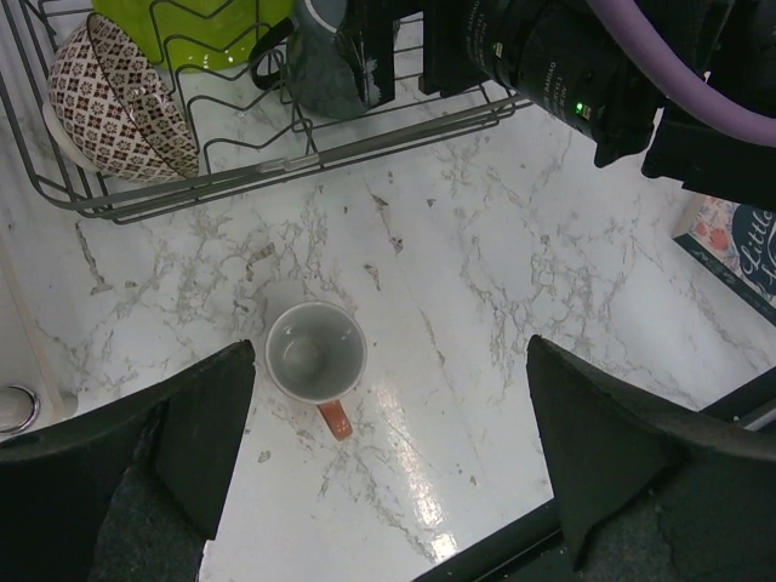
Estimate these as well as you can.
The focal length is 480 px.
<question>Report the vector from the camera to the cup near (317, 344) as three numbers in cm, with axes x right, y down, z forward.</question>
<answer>(-6.5, 4.4, 39.9)</answer>
